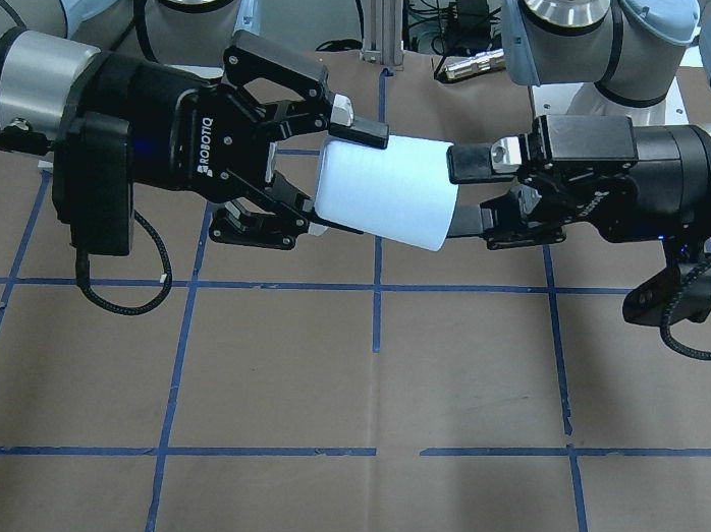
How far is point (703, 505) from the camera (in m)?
0.839
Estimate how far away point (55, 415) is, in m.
0.860
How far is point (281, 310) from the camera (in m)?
0.943
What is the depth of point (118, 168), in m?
0.380
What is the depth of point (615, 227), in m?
0.457
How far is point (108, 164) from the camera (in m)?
0.377
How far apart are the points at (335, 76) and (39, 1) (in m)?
0.727
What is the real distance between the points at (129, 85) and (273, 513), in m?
0.520
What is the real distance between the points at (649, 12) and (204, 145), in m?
0.694
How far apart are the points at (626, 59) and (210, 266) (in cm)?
63.1
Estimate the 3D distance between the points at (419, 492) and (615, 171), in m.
0.503
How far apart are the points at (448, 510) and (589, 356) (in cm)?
28.2
